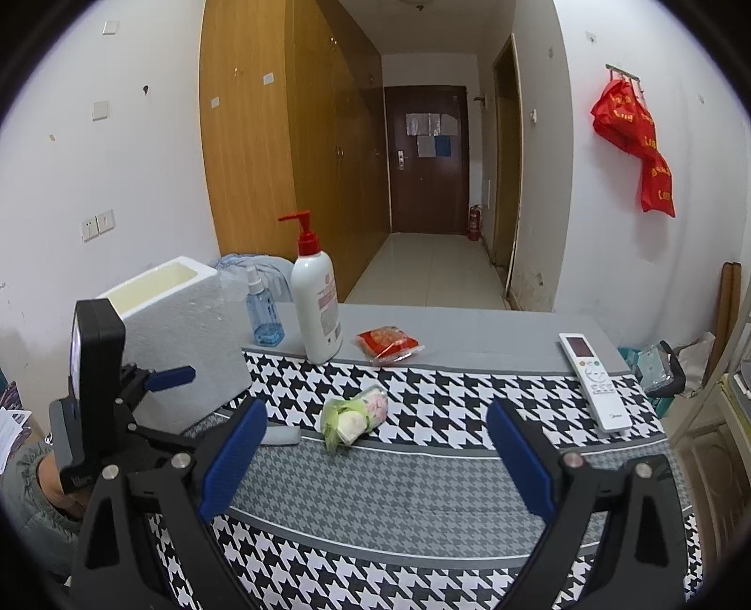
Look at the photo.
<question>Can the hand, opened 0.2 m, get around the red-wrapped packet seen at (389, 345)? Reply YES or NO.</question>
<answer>YES.</answer>
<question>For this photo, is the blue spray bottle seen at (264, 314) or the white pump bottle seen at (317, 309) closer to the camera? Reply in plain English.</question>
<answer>In the comparison between the blue spray bottle seen at (264, 314) and the white pump bottle seen at (317, 309), the closer to the camera is the white pump bottle.</answer>
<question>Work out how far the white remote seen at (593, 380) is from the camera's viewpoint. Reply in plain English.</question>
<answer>The white remote seen at (593, 380) has a depth from the camera of 0.281 m.</answer>
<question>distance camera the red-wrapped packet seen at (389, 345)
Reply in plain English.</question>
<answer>The photo places the red-wrapped packet seen at (389, 345) at a depth of 0.370 m.</answer>
